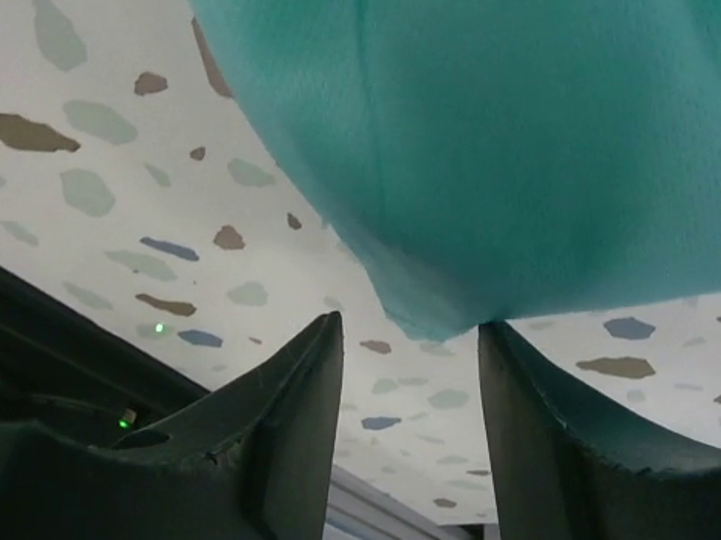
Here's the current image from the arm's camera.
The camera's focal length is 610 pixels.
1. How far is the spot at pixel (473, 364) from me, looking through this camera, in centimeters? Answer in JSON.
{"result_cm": 21.0}
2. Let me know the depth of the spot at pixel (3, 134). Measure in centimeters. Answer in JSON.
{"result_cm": 14.8}
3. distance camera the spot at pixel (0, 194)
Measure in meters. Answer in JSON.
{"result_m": 0.168}
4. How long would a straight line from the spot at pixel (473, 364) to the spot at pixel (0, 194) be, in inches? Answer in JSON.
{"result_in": 6.0}
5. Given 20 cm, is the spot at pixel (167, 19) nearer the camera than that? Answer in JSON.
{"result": true}
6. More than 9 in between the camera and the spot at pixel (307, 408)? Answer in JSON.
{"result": false}
